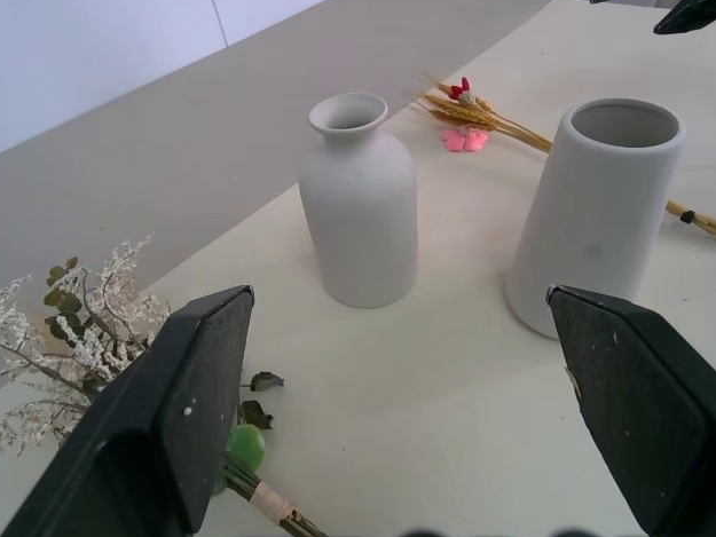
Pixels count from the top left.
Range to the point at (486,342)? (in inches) Somewhere near 11.8 inches.
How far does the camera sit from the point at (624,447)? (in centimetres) Depth: 7.6 centimetres.
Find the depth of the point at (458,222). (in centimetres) Somewhere near 37.7 centimetres.
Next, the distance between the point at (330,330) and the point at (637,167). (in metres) I'd say 0.209 metres.
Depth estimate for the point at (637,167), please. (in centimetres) It's roughly 20.8 centimetres from the lens.
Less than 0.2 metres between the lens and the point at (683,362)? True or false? true
